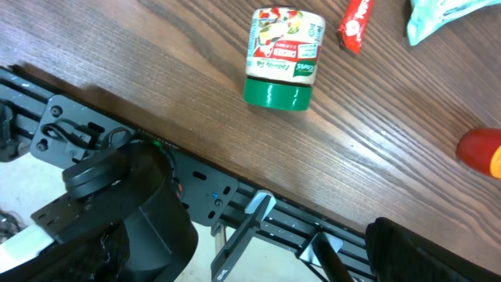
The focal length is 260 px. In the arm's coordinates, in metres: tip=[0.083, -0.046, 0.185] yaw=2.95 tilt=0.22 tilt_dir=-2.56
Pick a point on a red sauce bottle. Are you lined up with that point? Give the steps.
Red sauce bottle: at (479, 146)
Spot straight below the gripper: (220, 118)
Gap right in the picture: about 0.322 m
Gap up in the picture: about -0.034 m
Picture right, in the arm's axes = (cos(yaw), sin(yaw)) = (cos(2.95), sin(2.95)) = (-0.982, 0.190)
Picture up, in the arm's axes = (-sin(yaw), cos(yaw)) = (-0.190, -0.982)
Move = gap right * picture right + gap up * picture up = 0.322 * (-0.982, 0.190) + (-0.034) * (-0.190, -0.982) = (-0.310, 0.095) m
Target = tip + move = (0.083, -0.046) + (-0.310, 0.095) = (-0.227, 0.049) m
Distance to move = sqrt((-0.310)^2 + 0.095^2) = 0.324 m
Lined up (within 0.02 m)? 0.324 >= 0.02, so no
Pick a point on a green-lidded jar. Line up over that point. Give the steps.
Green-lidded jar: at (287, 28)
Spot straight below the gripper: (220, 118)
Gap right in the picture: about 0.052 m
Gap up in the picture: about 0.089 m
Picture right, in the arm's axes = (cos(yaw), sin(yaw)) = (cos(2.95), sin(2.95)) = (-0.982, 0.190)
Picture up, in the arm's axes = (-sin(yaw), cos(yaw)) = (-0.190, -0.982)
Move = gap right * picture right + gap up * picture up = 0.052 * (-0.982, 0.190) + 0.089 * (-0.190, -0.982) = (-0.068, -0.078) m
Target = tip + move = (0.083, -0.046) + (-0.068, -0.078) = (0.015, -0.124) m
Distance to move = sqrt((-0.068)^2 + (-0.078)^2) = 0.103 m
Lined up already (within 0.02 m)? 0.103 >= 0.02, so no
